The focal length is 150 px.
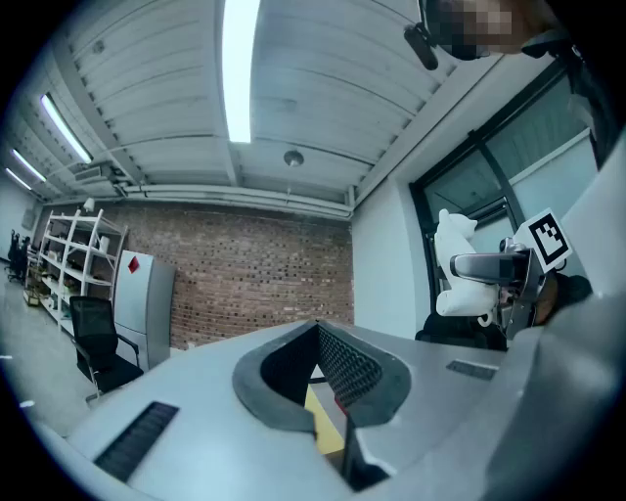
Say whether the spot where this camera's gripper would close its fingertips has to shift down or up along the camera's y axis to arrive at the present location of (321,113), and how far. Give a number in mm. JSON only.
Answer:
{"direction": "up", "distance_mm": 1309}

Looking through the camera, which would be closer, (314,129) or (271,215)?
(314,129)

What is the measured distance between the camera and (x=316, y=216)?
7.628 ft

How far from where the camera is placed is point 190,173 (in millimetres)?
1663

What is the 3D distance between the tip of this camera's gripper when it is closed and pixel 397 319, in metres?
1.564

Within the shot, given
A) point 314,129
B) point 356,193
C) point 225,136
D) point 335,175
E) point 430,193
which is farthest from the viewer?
point 356,193

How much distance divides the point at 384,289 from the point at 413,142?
157.2cm

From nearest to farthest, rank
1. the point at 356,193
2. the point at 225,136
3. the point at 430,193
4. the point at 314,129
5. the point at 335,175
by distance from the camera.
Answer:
1. the point at 225,136
2. the point at 314,129
3. the point at 430,193
4. the point at 335,175
5. the point at 356,193

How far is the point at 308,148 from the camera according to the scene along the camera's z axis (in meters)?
1.483

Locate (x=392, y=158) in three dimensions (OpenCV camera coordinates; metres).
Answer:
(0.862, -0.996, 1.356)

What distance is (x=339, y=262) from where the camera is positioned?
2.220 m

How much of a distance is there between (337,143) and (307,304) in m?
2.024

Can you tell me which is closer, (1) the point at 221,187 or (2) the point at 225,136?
(2) the point at 225,136

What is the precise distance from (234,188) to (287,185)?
0.765 meters

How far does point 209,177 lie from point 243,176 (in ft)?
1.761

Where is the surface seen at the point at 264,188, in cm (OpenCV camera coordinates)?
(-73.4, -89.6, 203.6)

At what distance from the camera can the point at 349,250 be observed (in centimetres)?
232.0

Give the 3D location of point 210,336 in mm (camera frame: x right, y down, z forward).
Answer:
(-1309, 1112, 1479)

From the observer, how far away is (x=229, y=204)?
1.892 meters

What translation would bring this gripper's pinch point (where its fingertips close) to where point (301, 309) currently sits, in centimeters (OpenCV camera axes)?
(-17.4, 76.8, 177.8)

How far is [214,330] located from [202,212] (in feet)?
5.394

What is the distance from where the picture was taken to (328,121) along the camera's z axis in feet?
3.825

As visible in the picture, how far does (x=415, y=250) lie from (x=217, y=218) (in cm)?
249.1

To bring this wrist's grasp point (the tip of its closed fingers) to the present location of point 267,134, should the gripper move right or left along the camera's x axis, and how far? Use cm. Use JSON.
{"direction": "left", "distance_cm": 49.8}

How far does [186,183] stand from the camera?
175.5 cm

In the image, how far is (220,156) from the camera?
149.1cm
